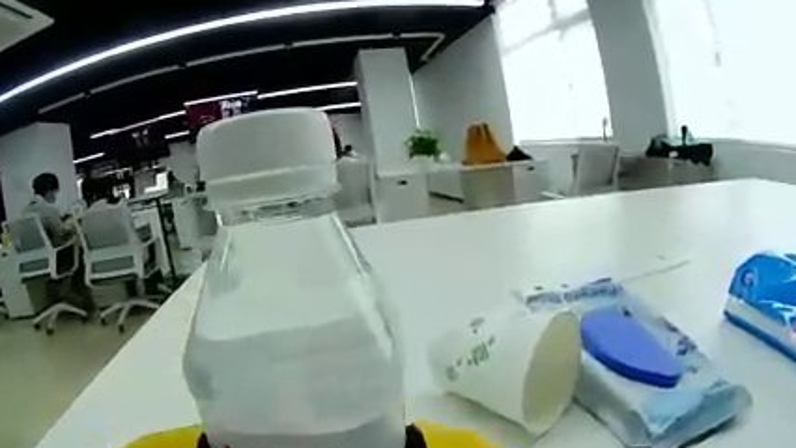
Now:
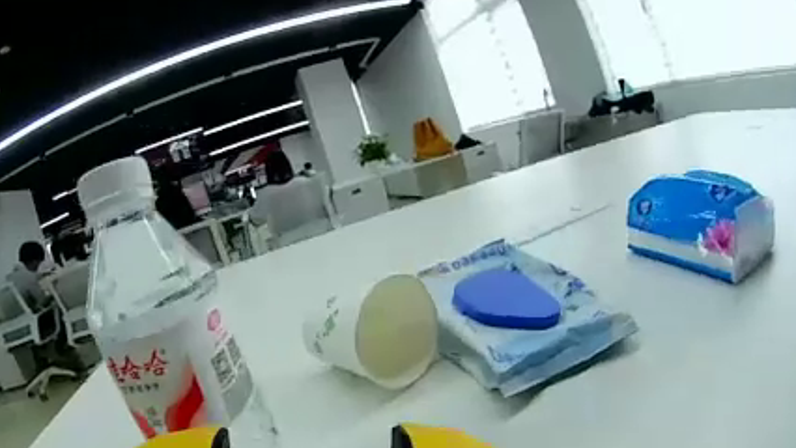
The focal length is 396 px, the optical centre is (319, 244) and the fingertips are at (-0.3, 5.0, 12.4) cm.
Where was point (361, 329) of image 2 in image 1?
[532, 370]
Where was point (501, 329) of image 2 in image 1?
[637, 383]
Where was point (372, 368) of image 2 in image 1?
[527, 412]
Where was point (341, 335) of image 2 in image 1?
[497, 369]
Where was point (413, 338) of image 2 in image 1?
[562, 382]
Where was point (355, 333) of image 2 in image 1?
[527, 373]
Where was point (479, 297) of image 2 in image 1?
[609, 342]
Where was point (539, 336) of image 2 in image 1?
[669, 396]
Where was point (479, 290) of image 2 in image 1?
[607, 334]
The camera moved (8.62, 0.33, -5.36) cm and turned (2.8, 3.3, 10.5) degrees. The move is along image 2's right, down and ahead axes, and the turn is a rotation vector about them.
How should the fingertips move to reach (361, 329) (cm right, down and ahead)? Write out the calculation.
In image 1: (532, 370)
Lens distortion: too large to triangulate
Depth by eye ≈ 23.6 cm
Right of the camera = (x − centre x) × depth / focal length = (361 − 319) × 23.6 / 396 = 2.5 cm
Down from the camera = (y − centre y) × depth / focal length = (329 − 244) × 23.6 / 396 = 5.1 cm
Offset = (right, down, depth) − fingertips = (2.5, 5.1, 23.6) − (-0.3, 5.0, 12.4) = (2.8, 0.1, 11.2) cm
Is that point where the fingertips would close? no
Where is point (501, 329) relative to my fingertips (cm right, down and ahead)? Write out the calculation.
In image 1: (637, 383)
Lens distortion: too large to triangulate
Depth by eye ≈ 25.0 cm
Right of the camera ≈ 12.7 cm
Down from the camera ≈ 5.9 cm
Offset = (right, down, depth) − fingertips = (12.7, 5.9, 25.0) − (-0.3, 5.0, 12.4) = (13.0, 0.9, 12.6) cm
Is that point where the fingertips would close? no
